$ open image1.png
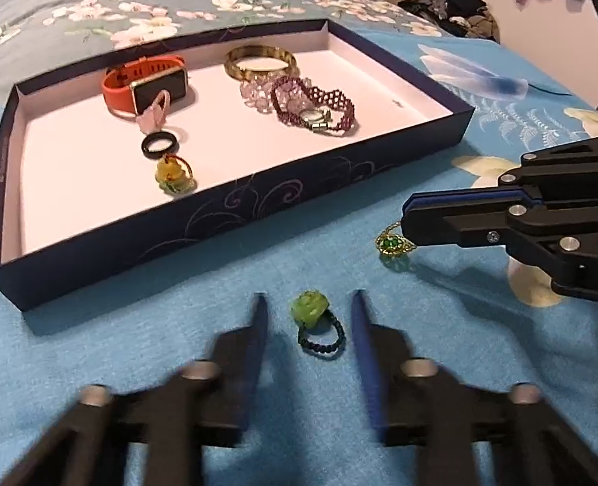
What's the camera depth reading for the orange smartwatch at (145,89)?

20.2 cm

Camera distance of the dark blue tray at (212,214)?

15.0 cm

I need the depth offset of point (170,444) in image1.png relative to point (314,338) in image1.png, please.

-8.1 cm

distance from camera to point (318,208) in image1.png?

18.2 cm

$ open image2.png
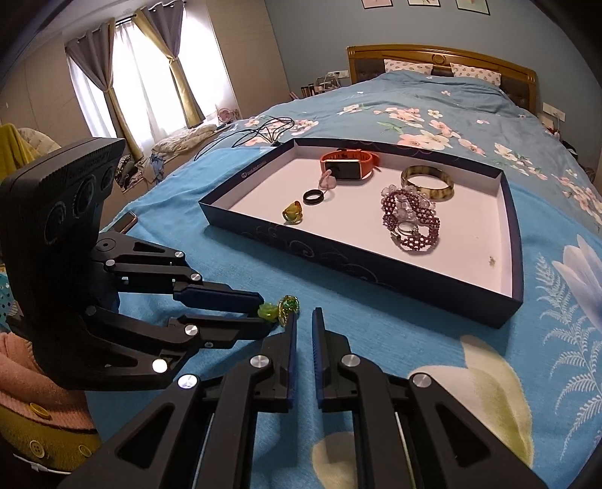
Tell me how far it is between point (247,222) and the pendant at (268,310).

8.7 cm

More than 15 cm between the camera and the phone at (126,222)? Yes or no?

yes

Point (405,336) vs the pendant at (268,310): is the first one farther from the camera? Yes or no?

no

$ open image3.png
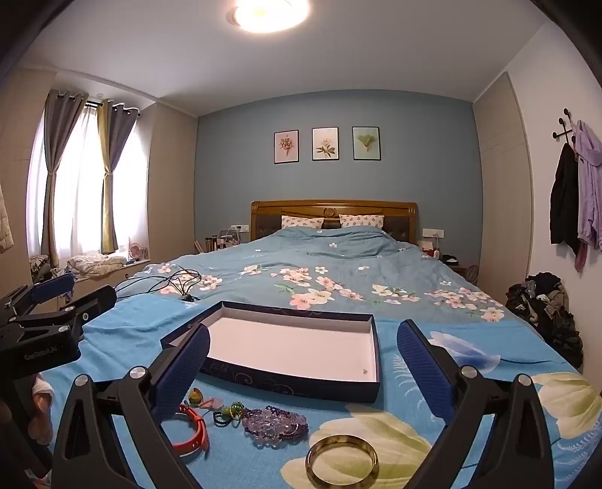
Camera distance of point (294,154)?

241.8 cm

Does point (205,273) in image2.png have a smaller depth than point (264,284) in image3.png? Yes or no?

yes

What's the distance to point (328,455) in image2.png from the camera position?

8.7 cm

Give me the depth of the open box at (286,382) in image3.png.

23.7 cm

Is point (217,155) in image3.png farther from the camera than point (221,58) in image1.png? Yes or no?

yes

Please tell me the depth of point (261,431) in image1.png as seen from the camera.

11.3 cm

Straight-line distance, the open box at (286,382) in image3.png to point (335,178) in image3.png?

238.1 cm

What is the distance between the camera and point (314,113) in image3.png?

226.5 cm

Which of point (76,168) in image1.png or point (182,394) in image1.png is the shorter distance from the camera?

point (182,394) in image1.png

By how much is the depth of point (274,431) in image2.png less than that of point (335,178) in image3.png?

225.5 cm

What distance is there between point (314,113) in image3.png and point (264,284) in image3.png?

233.2 cm

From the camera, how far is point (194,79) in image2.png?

171.0 cm

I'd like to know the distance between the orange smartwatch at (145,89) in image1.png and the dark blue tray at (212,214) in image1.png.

12.0 cm

